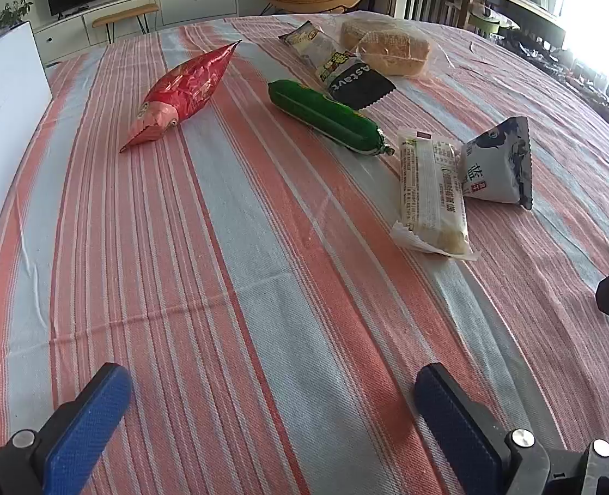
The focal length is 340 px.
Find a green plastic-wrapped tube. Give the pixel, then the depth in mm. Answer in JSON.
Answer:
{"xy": [322, 115], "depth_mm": 192}

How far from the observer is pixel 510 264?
145 millimetres

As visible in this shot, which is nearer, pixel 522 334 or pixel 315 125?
pixel 522 334

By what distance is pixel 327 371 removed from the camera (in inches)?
4.33

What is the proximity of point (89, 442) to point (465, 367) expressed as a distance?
0.128 meters

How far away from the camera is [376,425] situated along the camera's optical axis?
0.323 feet

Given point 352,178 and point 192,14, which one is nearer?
point 352,178

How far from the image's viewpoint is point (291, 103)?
20.8 cm

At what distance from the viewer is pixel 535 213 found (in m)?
0.174

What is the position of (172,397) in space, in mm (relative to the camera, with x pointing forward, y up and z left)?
(97, -50, 43)

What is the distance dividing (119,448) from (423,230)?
0.144 m

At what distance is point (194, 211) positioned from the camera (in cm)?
15.5

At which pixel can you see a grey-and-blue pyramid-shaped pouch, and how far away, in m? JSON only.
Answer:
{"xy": [498, 164], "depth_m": 0.162}

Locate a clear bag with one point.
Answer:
(385, 43)

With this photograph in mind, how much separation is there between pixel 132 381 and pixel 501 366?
0.141 metres

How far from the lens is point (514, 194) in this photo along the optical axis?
167 millimetres

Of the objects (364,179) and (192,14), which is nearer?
(364,179)

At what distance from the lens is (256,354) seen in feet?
0.367

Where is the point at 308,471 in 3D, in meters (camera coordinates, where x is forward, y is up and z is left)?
(0.087, -0.069, -0.003)

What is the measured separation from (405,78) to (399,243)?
0.726ft

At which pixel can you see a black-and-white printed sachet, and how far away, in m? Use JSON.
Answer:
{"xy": [336, 63], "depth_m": 0.244}
